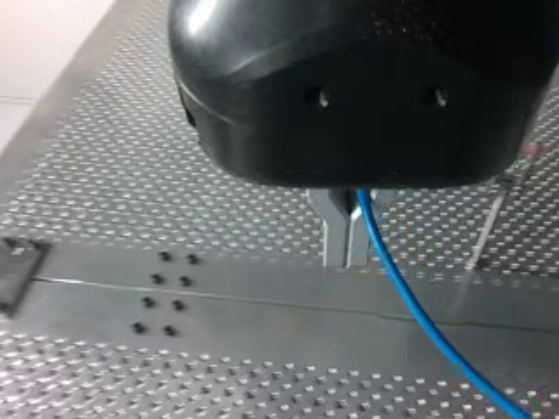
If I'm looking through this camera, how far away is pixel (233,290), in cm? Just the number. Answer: 55.1
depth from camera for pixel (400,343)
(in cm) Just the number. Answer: 50.3
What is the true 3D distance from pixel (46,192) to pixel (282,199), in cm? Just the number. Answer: 28.3
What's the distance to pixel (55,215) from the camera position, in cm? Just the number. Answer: 63.1
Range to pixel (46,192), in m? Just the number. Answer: 0.658
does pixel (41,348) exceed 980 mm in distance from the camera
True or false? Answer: False
